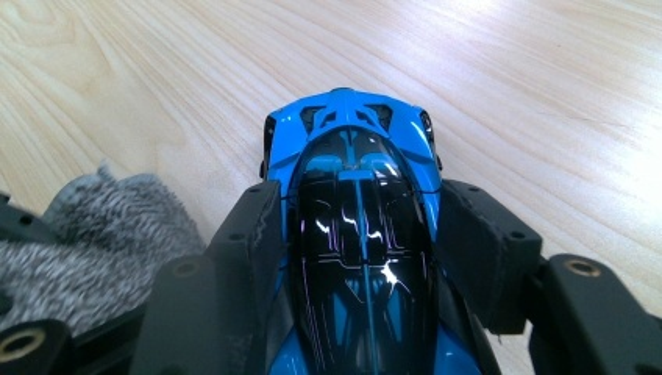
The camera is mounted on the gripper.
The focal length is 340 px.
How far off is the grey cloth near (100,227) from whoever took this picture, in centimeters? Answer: About 10.7 centimeters from the camera.
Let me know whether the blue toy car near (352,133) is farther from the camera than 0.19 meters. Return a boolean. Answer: false
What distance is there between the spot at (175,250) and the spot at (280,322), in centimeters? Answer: Close to 4.7 centimeters.
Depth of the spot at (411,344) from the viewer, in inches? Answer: Estimated at 3.4 inches.
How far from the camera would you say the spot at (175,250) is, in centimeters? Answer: 11.4 centimeters, roughly.
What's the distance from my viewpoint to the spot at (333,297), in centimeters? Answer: Looks like 9.0 centimeters.
